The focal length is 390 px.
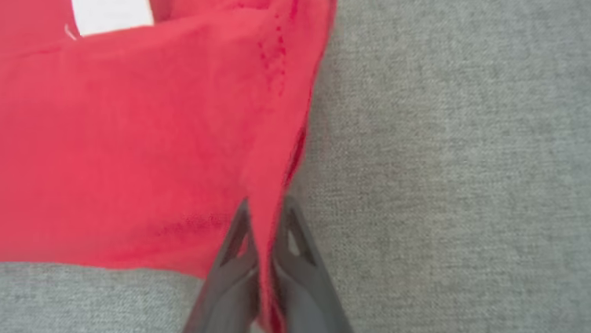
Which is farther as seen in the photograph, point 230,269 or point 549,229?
point 549,229

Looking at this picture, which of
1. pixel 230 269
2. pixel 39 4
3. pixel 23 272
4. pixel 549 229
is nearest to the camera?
pixel 230 269

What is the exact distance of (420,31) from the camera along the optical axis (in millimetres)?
127

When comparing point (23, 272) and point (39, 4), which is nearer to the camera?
point (23, 272)

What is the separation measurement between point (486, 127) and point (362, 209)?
4.3 cm

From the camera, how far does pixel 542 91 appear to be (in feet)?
0.38

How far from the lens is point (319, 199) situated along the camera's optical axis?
11.9cm

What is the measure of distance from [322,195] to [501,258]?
0.05 metres

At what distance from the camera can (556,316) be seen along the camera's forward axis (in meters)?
0.10

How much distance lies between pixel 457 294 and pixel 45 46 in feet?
0.56

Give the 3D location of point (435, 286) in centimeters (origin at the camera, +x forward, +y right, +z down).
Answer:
(10.9, 4.0, 3.4)

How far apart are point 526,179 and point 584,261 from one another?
27 mm

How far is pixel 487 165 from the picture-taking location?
0.11m

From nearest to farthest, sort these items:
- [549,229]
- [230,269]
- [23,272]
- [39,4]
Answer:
1. [230,269]
2. [549,229]
3. [23,272]
4. [39,4]

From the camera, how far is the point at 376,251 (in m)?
0.11

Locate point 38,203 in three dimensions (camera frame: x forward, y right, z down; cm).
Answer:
(13.5, -9.4, 1.3)

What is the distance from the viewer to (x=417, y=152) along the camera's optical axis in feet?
0.39

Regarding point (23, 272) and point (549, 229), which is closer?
point (549, 229)

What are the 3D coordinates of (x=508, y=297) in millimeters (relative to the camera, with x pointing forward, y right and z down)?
(106, 59, 36)

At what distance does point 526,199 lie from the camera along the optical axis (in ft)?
0.36

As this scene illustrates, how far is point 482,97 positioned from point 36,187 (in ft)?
0.51

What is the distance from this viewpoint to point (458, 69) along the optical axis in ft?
0.40
